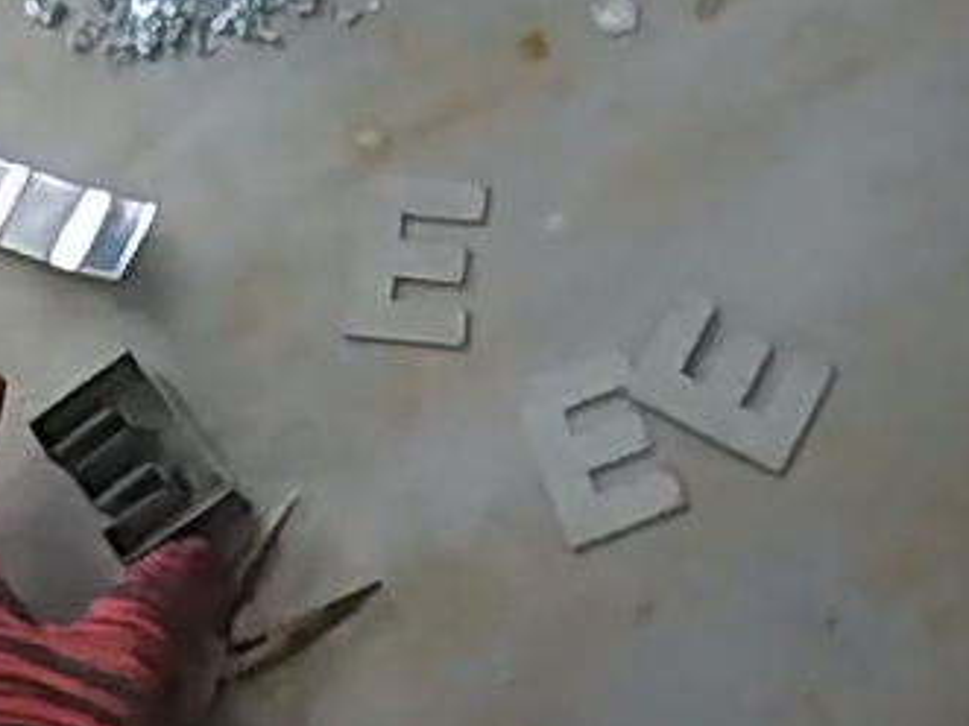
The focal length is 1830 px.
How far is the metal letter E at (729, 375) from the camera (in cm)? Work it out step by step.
Endpoints: (650, 340), (813, 426)
Real size ≈ 5.5 cm
Apparent size = √((813 − 650)² + (426 − 340)²) = 184 px
Distance = focal length × real size ÷ apparent size = 1830 × 5.5 ÷ 184 = 54.7 cm
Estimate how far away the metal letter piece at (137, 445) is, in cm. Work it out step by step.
Endpoints: (93, 373), (203, 532)
Real size ≈ 5.7 cm
Apparent size = √((203 − 93)² + (532 − 373)²) = 193 px
Distance = focal length × real size ÷ apparent size = 1830 × 5.7 ÷ 193 = 54.0 cm
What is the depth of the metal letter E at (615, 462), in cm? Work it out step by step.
Endpoints: (562, 369), (632, 532)
Real size ≈ 5.3 cm
Apparent size = √((632 − 562)² + (532 − 369)²) = 177 px
Distance = focal length × real size ÷ apparent size = 1830 × 5.3 ÷ 177 = 54.8 cm
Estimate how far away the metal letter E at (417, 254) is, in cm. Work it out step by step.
Endpoints: (433, 177), (407, 348)
Real size ≈ 5.4 cm
Apparent size = √((433 − 407)² + (348 − 177)²) = 173 px
Distance = focal length × real size ÷ apparent size = 1830 × 5.4 ÷ 173 = 57.1 cm
